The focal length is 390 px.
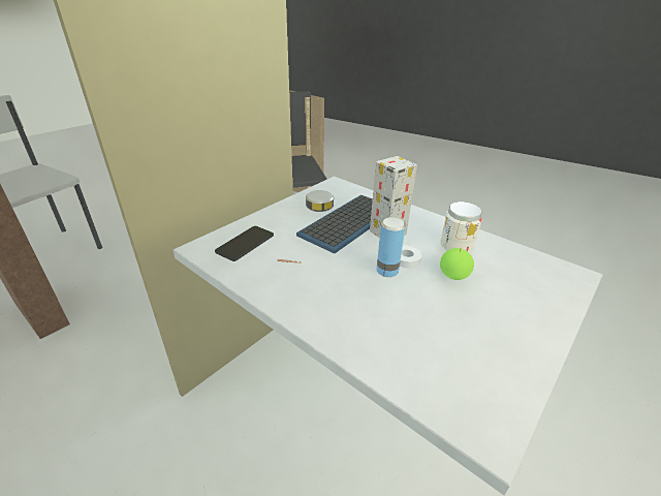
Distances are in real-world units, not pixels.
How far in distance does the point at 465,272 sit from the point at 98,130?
0.934 metres

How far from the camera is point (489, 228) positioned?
8.767 feet

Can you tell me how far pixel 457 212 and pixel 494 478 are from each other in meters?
0.573

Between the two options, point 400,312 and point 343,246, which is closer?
point 400,312

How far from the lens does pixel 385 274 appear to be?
2.902 feet

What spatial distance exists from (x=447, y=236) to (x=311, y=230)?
35.0 cm

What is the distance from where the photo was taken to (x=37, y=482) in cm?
126.1

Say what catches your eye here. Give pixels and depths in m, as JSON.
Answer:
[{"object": "can", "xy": [319, 200], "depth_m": 1.131}, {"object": "keyboard", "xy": [340, 225], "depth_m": 1.050}, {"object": "phone", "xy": [244, 243], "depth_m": 0.985}, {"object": "jar", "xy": [461, 226], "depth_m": 0.929}]

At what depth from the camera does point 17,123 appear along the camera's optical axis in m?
2.129

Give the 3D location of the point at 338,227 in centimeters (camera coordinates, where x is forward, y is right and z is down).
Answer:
(104.1, 2.1, -5.4)

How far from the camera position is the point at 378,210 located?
100.0 centimetres

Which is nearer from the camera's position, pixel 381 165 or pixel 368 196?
pixel 381 165

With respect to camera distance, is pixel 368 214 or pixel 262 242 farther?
pixel 368 214

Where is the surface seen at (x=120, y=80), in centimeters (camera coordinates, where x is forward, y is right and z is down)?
(93.6, -51.1, -40.8)

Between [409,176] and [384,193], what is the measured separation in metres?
0.073

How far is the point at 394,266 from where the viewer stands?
872 mm

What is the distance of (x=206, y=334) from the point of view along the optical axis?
4.924ft

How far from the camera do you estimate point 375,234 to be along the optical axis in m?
1.043
